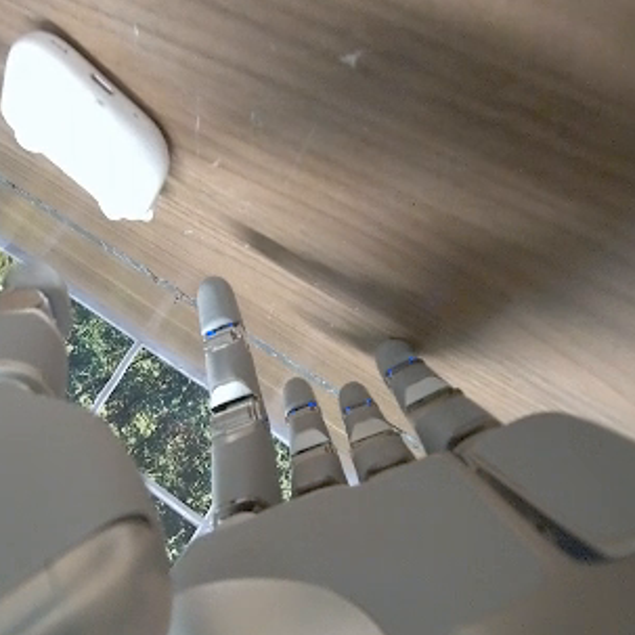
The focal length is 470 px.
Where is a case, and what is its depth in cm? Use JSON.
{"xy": [84, 124], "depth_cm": 15.6}
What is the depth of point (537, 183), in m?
0.096
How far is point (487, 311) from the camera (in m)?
0.141
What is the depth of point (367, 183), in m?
0.126
